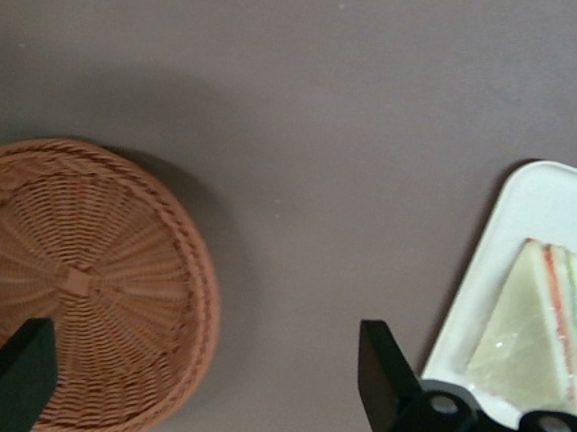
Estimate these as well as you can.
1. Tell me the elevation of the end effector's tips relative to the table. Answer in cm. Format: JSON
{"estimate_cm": 32.0}
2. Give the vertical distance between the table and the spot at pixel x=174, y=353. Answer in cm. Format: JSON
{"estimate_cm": 2.3}
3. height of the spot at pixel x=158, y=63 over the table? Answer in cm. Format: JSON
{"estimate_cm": 0.0}
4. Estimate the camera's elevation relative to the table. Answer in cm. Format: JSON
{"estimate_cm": 46.9}
